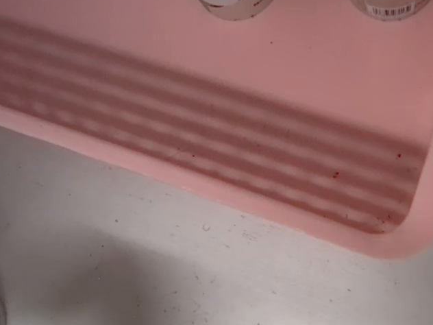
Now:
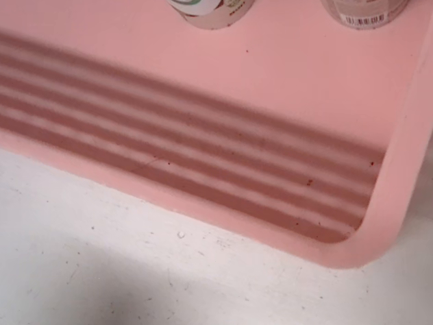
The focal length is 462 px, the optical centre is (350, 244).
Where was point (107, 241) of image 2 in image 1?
[131, 233]
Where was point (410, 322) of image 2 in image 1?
out of view
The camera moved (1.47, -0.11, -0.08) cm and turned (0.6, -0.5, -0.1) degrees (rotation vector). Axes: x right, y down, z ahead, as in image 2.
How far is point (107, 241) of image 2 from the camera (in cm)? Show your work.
Match in image 1: (131, 233)
Lens distortion: small
With the camera's turn undone = (131, 233) rotated by (-0.6, 0.5, 0.1) degrees = (136, 237)
Shift in x = 136 - 107 = 29 px
Pixels from centre = 136 - 350 = -214 px
Depth = (focal length * move right - pixels from centre * move ahead) / shift = (462 * 1.47 - (-214) * (-0.08)) / 29 = (679.14 - 17.12) / 29 = 662.02 / 29 = 22.8 cm
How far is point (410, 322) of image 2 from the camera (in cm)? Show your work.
Match in image 1: out of view, so can't triangulate
Depth by eye: about 21.2 cm
